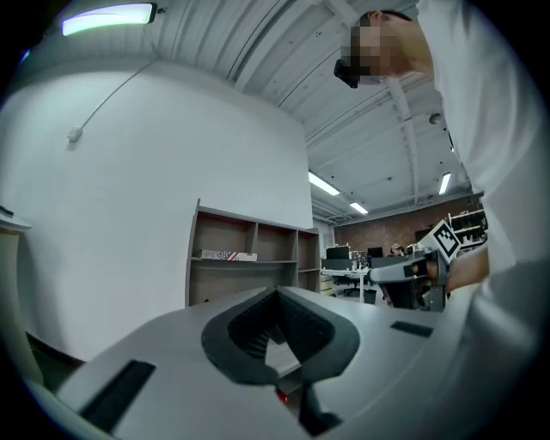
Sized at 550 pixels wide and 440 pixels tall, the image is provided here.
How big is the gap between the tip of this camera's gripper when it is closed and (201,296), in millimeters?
673

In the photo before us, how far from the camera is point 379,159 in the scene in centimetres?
211.5

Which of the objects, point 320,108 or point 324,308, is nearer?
point 324,308

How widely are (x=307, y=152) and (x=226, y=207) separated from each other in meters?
2.16

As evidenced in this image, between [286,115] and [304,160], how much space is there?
77.9cm

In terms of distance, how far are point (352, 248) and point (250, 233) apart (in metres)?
4.98

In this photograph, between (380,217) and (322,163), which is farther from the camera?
(380,217)

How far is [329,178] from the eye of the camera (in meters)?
2.96

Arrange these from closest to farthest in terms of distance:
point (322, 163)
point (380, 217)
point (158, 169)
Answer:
1. point (158, 169)
2. point (322, 163)
3. point (380, 217)

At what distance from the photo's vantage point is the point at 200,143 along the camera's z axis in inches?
29.58

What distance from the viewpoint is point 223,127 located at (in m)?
0.89

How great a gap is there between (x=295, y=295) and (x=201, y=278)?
26.29 inches

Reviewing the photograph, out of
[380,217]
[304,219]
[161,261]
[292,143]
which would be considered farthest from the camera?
[380,217]

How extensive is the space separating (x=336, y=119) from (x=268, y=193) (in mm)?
1755

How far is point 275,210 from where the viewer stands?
3.262ft

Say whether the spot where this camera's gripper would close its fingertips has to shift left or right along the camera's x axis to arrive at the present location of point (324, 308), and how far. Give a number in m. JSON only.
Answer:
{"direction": "right", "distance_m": 0.023}

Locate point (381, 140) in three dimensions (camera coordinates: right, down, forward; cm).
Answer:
(190.0, -143.2, 170.9)

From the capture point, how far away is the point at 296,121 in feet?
5.36

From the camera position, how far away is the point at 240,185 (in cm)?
86.3

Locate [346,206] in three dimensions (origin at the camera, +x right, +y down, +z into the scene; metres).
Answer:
(2.507, -0.479, 4.165)

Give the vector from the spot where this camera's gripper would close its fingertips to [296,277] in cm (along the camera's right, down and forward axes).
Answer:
(13.0, 31.5, 68.4)

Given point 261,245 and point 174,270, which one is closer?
point 174,270

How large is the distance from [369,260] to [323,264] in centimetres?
100.9

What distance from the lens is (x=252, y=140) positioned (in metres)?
1.03

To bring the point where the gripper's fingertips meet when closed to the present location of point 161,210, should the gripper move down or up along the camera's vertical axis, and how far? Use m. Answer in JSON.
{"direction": "up", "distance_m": 0.103}

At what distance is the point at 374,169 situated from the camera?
95.47 inches

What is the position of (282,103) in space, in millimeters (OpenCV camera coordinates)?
(104, -1620, 1432)
